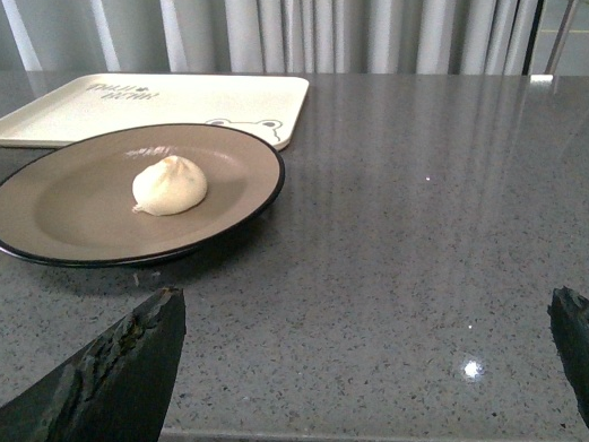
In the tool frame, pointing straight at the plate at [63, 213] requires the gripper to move down.
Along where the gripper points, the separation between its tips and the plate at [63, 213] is 0.223 m.
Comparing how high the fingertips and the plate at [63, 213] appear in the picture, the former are lower.
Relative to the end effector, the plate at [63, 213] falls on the left.
